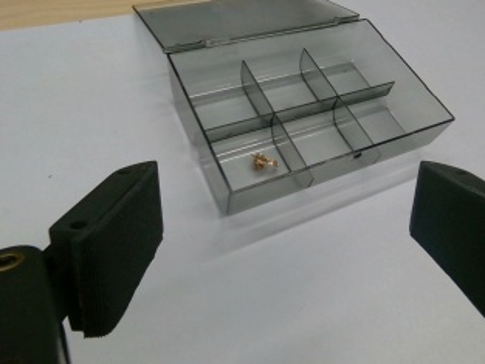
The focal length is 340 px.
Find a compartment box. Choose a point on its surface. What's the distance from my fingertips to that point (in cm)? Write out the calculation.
Where the fingertips would meet: pixel (295, 184), depth ~ 11.2 cm
Compartment box: pixel (299, 93), depth ~ 30.0 cm
Ahead = object depth - fingertip depth = 30.0 - 11.2 = 18.8 cm
Right of the fingertips ~ 2.1 cm
Down from the fingertips ~ -7.7 cm
Distance = sqrt(ahead**2 + right**2 + down**2) = sqrt(18.8**2 + 2.1**2 + (-7.7)**2) = 20.4 cm
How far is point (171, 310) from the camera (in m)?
0.198
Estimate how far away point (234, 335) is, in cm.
19.6
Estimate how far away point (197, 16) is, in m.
0.318
